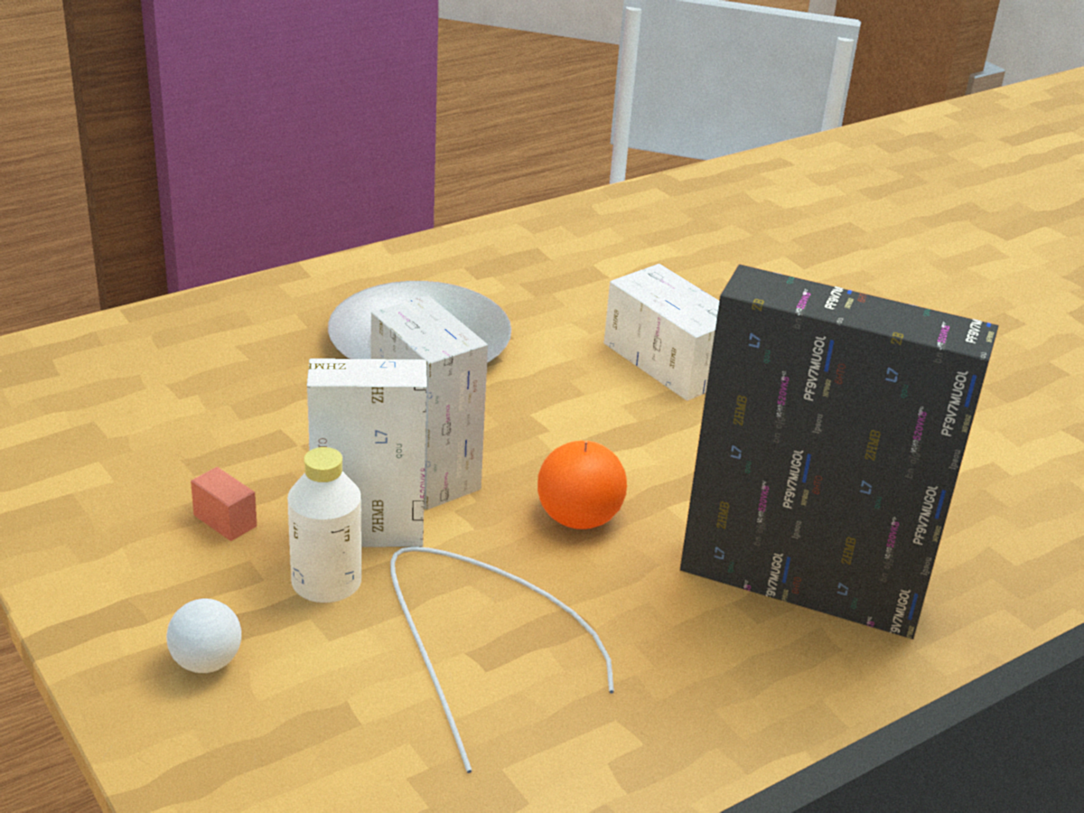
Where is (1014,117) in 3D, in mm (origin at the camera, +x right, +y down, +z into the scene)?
(688, -420, 2191)

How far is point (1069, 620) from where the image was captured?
1290mm

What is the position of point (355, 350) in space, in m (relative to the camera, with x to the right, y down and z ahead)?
(-0.192, -0.058, 1.550)

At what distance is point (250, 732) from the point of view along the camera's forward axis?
44.49 inches

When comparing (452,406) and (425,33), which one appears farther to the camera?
(425,33)

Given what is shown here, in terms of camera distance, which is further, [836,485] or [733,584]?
[733,584]

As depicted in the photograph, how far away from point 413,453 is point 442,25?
149.88 inches

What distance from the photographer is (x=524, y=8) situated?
15.791 ft

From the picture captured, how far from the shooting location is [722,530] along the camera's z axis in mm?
1272

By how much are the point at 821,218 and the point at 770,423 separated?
0.753 meters

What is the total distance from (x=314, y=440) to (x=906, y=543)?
1.602 ft

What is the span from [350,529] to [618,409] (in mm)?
384

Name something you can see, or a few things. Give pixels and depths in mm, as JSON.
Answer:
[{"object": "box", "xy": [663, 328], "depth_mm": 1523}]

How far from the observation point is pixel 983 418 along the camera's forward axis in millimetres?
1538

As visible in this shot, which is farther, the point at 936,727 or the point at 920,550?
the point at 920,550

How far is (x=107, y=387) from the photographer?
1489 mm

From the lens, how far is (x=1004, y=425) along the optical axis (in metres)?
1.531

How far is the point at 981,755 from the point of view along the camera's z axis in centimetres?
90.8
